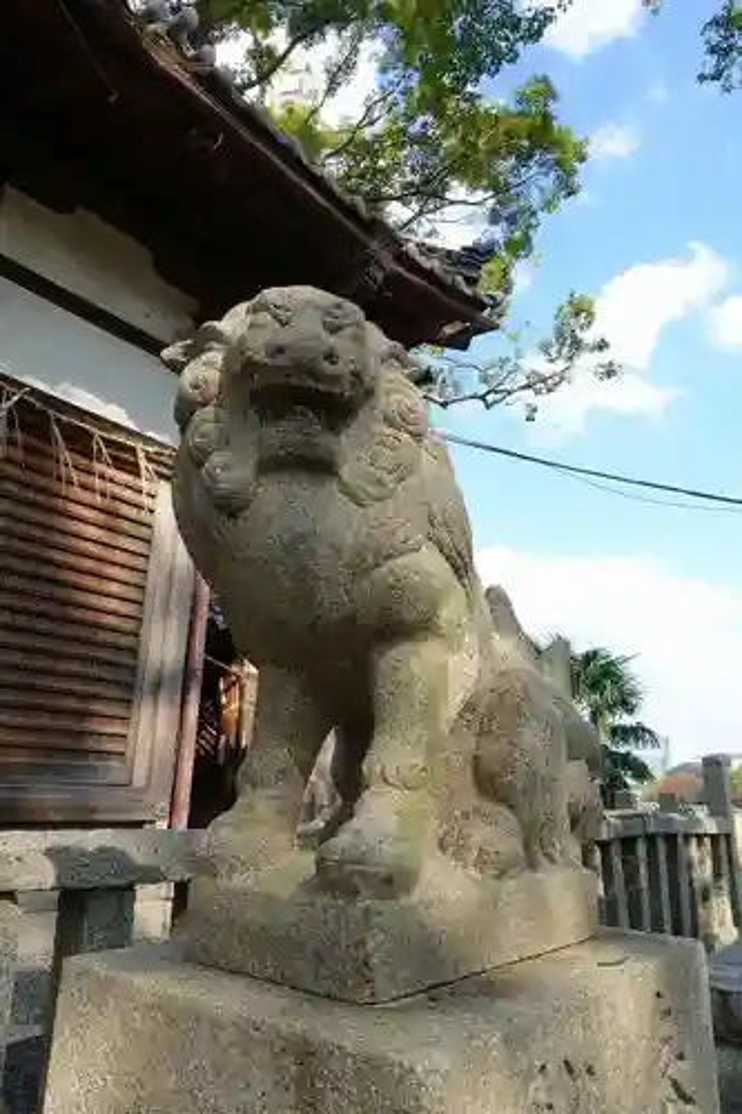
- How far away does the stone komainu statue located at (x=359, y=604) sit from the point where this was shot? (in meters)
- 1.703 m
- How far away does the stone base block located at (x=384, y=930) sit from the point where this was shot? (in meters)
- 1.538 m
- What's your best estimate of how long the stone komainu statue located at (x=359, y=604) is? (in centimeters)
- 85.7 cm
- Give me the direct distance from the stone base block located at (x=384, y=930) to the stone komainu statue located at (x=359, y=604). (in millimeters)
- 434 mm
